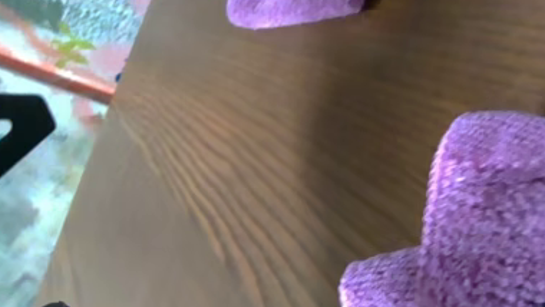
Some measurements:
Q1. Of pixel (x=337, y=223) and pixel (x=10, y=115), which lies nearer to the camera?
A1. Pixel (x=10, y=115).

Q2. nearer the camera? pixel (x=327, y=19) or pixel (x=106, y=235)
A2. Pixel (x=327, y=19).

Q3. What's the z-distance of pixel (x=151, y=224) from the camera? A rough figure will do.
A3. About 43 cm.

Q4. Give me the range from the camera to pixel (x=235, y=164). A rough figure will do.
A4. About 33 cm.

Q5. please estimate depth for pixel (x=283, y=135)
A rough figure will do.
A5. About 29 cm.

